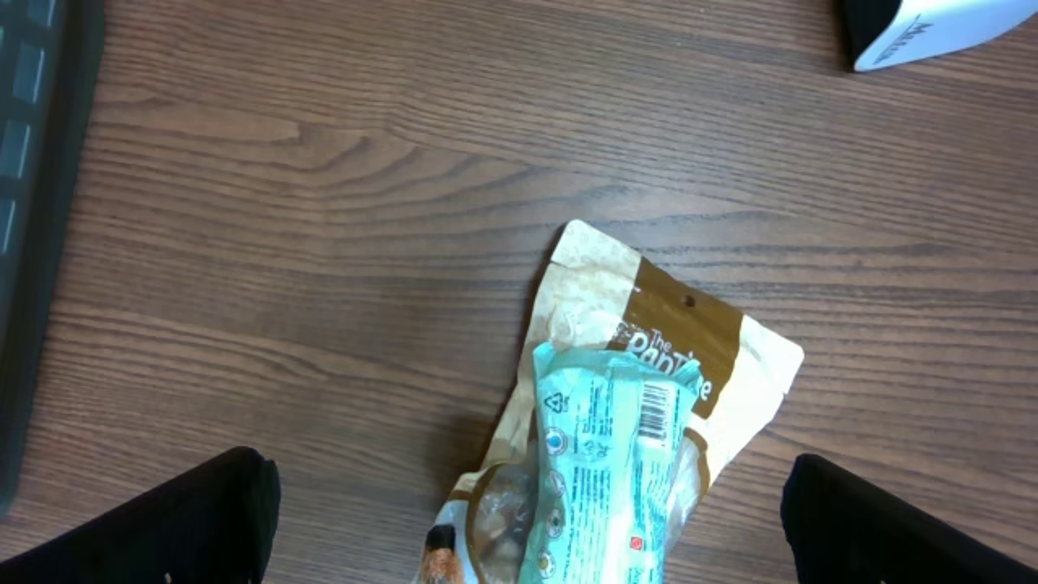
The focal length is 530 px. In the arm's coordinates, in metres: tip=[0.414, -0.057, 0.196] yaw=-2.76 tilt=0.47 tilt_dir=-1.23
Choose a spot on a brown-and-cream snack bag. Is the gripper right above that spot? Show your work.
Brown-and-cream snack bag: pixel (610, 305)
Where the gripper would land: (511, 359)
Offset right in the picture: about 0.049 m
Offset up in the picture: about 0.031 m
Picture right, in the arm's axes = (cos(yaw), sin(yaw)) = (cos(-2.76), sin(-2.76)) = (-0.928, -0.372)
Picture up, in the arm's axes = (-sin(yaw), cos(yaw)) = (0.372, -0.928)
Move = offset right * picture right + offset up * picture up = 0.049 * (-0.928, -0.372) + 0.031 * (0.372, -0.928) = (-0.034, -0.047) m
Goal = tip + move = (0.414, -0.057) + (-0.034, -0.047) = (0.380, -0.104) m
Distance to move = sqrt((-0.034)^2 + (-0.047)^2) = 0.058 m
Lined up (within 0.02 m)? 0.058 >= 0.02, so no
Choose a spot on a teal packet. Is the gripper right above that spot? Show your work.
Teal packet: pixel (613, 406)
Where the gripper would land: (511, 359)
Offset right in the picture: about 0.048 m
Offset up in the picture: about -0.016 m
Picture right, in the arm's axes = (cos(yaw), sin(yaw)) = (cos(-2.76), sin(-2.76)) = (-0.928, -0.372)
Picture up, in the arm's axes = (-sin(yaw), cos(yaw)) = (0.372, -0.928)
Move = offset right * picture right + offset up * picture up = 0.048 * (-0.928, -0.372) + (-0.016) * (0.372, -0.928) = (-0.050, -0.003) m
Goal = tip + move = (0.414, -0.057) + (-0.050, -0.003) = (0.364, -0.060) m
Distance to move = sqrt((-0.050)^2 + (-0.003)^2) = 0.050 m
Lined up (within 0.02 m)? 0.050 >= 0.02, so no
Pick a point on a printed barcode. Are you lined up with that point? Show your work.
Printed barcode: pixel (654, 422)
Where the gripper would land: (511, 359)
Offset right in the picture: about 0.066 m
Offset up in the picture: about -0.023 m
Picture right, in the arm's axes = (cos(yaw), sin(yaw)) = (cos(-2.76), sin(-2.76)) = (-0.928, -0.372)
Picture up, in the arm's axes = (-sin(yaw), cos(yaw)) = (0.372, -0.928)
Move = offset right * picture right + offset up * picture up = 0.066 * (-0.928, -0.372) + (-0.023) * (0.372, -0.928) = (-0.070, -0.003) m
Goal = tip + move = (0.414, -0.057) + (-0.070, -0.003) = (0.344, -0.060) m
Distance to move = sqrt((-0.070)^2 + (-0.003)^2) = 0.070 m
Lined up (within 0.02 m)? 0.070 >= 0.02, so no
